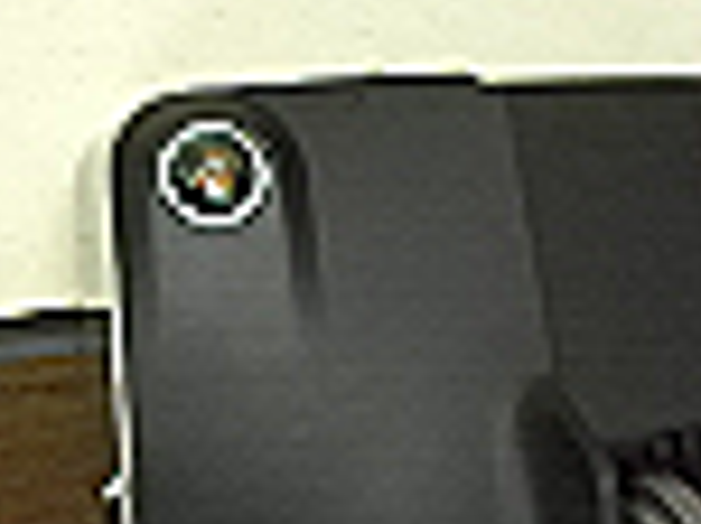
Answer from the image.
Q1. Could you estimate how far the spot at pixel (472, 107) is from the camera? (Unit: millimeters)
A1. Approximately 490 mm

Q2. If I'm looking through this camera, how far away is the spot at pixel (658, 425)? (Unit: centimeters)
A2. Approximately 48.7 cm

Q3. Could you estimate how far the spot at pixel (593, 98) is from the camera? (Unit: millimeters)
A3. Approximately 554 mm

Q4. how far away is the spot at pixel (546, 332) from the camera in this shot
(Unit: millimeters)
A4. Approximately 464 mm

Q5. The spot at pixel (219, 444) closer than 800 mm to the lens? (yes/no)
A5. Yes

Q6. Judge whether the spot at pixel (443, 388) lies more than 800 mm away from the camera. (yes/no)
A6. No

